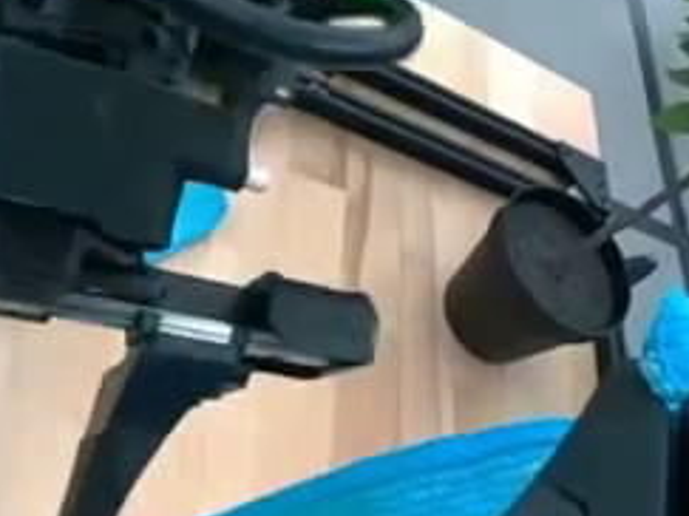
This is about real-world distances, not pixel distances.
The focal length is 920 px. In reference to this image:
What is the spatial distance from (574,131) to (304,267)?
0.37 metres

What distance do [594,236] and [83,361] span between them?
343mm

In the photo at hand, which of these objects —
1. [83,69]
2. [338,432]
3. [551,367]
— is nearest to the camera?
[83,69]

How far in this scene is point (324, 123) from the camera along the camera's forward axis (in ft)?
2.35

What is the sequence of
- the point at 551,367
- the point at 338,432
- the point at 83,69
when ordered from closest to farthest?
the point at 83,69 → the point at 338,432 → the point at 551,367

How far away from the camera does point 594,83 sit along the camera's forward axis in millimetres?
2696

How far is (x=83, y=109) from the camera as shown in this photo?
0.663 ft

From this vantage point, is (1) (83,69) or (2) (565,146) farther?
(2) (565,146)

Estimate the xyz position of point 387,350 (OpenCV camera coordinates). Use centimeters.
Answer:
(3.1, 6.3, 64.2)

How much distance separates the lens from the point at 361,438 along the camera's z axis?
1.961ft

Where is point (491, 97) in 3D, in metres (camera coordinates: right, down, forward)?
(0.136, -0.147, 0.841)

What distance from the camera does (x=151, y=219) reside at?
21.3 cm

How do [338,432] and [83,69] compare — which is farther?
[338,432]

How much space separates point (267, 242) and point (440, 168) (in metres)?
0.19

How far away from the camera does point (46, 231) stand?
21.4cm

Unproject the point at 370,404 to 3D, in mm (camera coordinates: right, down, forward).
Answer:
(19, 96, 615)

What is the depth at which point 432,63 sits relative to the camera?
0.82 m

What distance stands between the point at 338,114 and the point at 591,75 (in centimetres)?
217.9

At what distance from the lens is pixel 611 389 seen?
0.09m

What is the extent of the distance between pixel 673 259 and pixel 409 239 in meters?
2.08

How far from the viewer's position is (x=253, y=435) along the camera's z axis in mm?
563

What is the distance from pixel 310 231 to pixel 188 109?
45.3cm
